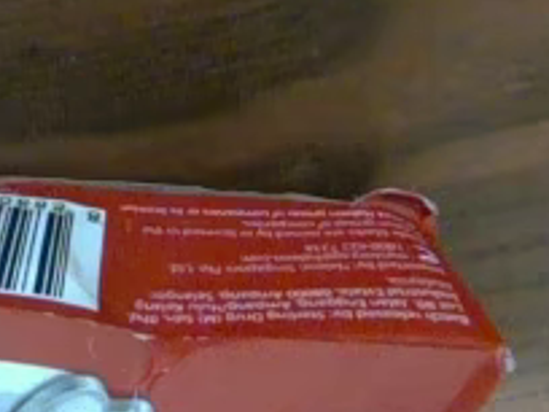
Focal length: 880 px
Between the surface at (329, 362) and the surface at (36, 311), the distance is 24 millimetres.
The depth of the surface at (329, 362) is 75 millimetres.
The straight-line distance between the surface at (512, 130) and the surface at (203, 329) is 51 millimetres.
